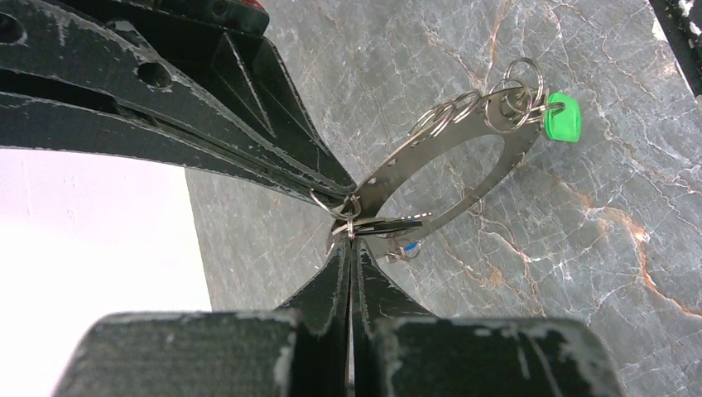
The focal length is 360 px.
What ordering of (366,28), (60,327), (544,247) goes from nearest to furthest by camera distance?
1. (544,247)
2. (366,28)
3. (60,327)

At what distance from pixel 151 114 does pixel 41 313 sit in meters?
0.606

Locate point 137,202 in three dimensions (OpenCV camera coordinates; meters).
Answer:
(-0.405, 0.005, 0.658)

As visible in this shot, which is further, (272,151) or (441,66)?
(441,66)

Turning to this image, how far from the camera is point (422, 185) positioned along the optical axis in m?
0.300

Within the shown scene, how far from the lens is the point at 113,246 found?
2.005ft

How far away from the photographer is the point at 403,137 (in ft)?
1.020

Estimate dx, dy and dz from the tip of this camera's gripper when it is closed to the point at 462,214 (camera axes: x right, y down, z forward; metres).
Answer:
(0.083, -0.007, 0.126)

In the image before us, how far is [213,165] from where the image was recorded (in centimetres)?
12.9

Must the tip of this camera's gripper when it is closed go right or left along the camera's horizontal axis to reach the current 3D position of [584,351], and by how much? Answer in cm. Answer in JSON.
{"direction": "right", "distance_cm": 2.1}

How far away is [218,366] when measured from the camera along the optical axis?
0.097 ft

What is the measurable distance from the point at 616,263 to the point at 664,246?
2.5cm

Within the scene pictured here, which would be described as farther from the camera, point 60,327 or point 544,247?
point 60,327

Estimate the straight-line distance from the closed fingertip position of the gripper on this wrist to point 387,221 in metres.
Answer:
0.020

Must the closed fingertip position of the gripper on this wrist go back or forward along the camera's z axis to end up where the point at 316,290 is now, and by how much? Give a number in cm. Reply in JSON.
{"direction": "back", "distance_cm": 6.0}

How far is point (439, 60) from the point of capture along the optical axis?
0.918ft

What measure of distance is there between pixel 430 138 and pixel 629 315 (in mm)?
165

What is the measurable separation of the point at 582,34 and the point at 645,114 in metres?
0.059

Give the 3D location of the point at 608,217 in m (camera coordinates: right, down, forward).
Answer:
(0.147, 0.010, 0.207)

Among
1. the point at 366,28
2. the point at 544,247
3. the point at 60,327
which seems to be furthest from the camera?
the point at 60,327

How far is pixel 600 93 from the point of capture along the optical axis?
0.206 m

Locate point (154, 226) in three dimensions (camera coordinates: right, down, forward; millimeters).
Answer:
(-377, 50, 664)

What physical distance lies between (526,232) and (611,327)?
0.234 ft

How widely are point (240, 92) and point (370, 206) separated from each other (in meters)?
0.070

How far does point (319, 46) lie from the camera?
381mm

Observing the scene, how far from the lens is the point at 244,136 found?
0.405 ft

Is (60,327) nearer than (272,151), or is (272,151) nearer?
(272,151)
